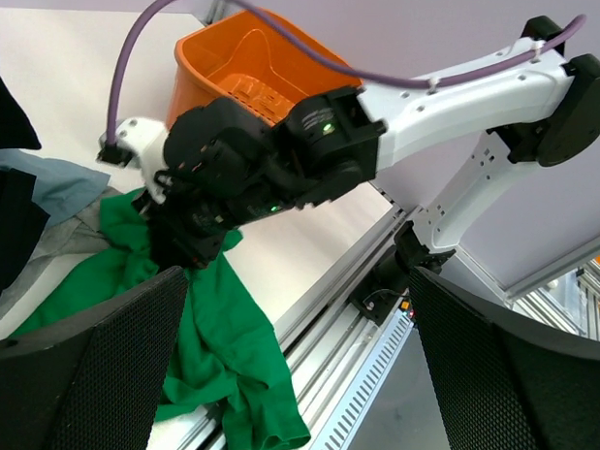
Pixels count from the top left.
the surface at [470, 187] distance from the surface at [138, 347] (centimetres): 45.7
further back: the surface at [470, 187] or the surface at [392, 281]: surface at [392, 281]
distance from camera to the surface at [262, 139] (centimetres): 28.7
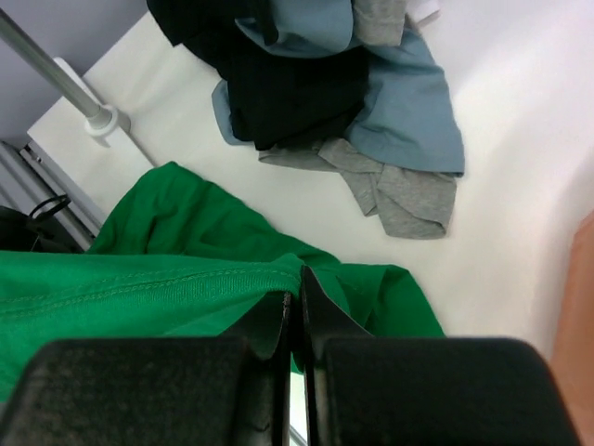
the surface at [258, 80] distance from the surface at [454, 299] (centimetres): 32.2
distance from camera to the surface at [197, 248] (centimetres): 41.5
